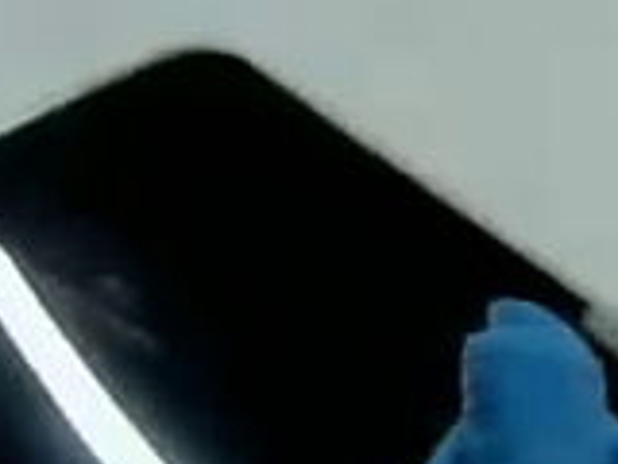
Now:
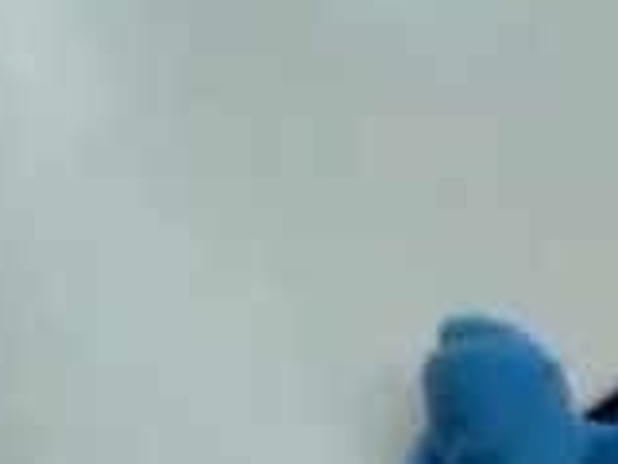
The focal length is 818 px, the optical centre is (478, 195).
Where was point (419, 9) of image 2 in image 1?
out of view
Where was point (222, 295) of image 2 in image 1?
out of view
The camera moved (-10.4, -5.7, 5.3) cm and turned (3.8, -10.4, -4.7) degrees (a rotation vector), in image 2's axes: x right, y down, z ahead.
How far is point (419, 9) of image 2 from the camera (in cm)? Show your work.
Same point in image 1: out of view, so can't triangulate
Estimated depth ≈ 29.4 cm
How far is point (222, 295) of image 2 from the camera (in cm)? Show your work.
Same point in image 1: out of view, so can't triangulate
Estimated depth ≈ 17.7 cm
